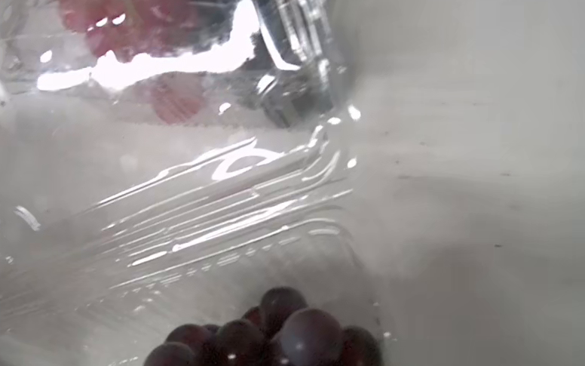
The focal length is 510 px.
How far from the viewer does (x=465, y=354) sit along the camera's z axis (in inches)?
7.21

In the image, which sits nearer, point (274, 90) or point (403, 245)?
point (403, 245)

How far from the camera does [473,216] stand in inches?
7.97

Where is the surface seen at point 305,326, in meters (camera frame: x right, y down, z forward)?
(0.004, 0.041, 0.150)

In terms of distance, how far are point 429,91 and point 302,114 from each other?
56 millimetres

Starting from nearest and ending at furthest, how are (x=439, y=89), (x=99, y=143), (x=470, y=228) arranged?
1. (x=470, y=228)
2. (x=439, y=89)
3. (x=99, y=143)

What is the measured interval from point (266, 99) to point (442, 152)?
0.081 metres

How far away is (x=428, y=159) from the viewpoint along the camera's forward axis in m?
0.217

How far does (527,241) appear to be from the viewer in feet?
0.632

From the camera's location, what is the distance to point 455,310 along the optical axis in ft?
0.624

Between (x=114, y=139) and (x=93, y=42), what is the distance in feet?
0.193

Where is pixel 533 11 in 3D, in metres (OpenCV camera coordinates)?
(0.098, -0.064, 0.229)

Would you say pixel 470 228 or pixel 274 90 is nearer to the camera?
pixel 470 228

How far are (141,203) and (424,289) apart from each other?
146 mm

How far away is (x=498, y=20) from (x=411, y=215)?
0.087 m

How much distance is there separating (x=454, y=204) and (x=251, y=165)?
0.094 meters

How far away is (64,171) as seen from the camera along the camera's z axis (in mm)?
286

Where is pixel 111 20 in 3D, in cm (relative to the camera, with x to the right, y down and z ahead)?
(-8.2, -6.6, 23.3)

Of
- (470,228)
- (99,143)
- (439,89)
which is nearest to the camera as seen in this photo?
(470,228)

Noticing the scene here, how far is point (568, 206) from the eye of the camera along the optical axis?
0.634ft

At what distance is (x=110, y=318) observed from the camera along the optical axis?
23.8 centimetres

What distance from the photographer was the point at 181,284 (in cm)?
23.2
